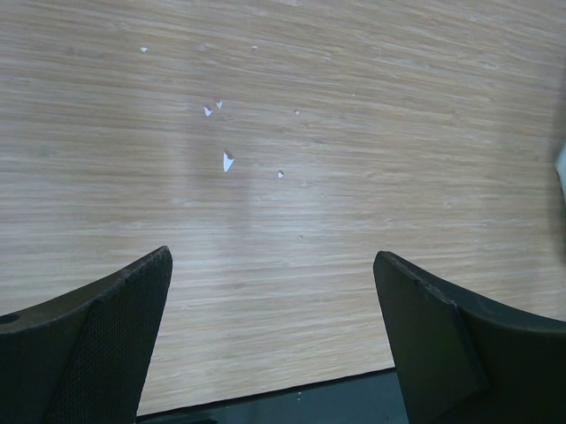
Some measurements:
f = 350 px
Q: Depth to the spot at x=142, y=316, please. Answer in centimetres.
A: ~11.5 centimetres
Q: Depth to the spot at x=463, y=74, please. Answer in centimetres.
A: ~34.7 centimetres
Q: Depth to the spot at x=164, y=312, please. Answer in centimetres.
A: ~28.7 centimetres
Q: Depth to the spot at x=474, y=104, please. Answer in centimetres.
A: ~35.9 centimetres
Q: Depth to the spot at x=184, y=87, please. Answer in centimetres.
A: ~25.9 centimetres
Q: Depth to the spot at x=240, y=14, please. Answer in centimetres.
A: ~26.3 centimetres
